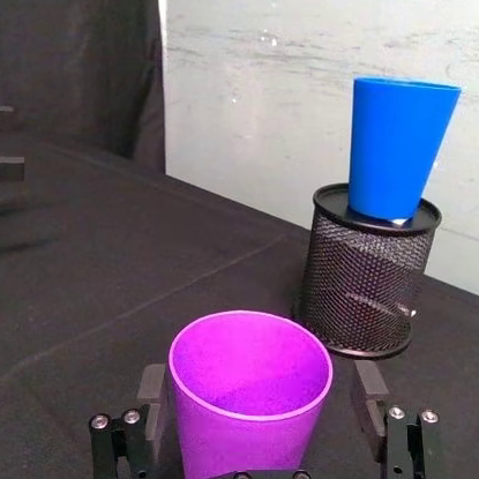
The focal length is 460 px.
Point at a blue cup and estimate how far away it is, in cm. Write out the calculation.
Location: (401, 115)
Opposite edges: (393, 219), (407, 81)
Apparent span = sqrt((407 - 393)^2 + (219 - 81)^2) = 139 px
True span: about 8.4 cm
Depth = focal length * true span / apparent span = 460 * 8.4 / 139 = 27.8 cm
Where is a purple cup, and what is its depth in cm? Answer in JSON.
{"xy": [252, 374], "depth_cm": 21.1}
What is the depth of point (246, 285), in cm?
38.8
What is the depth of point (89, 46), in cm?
87.0
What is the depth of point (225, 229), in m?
0.49
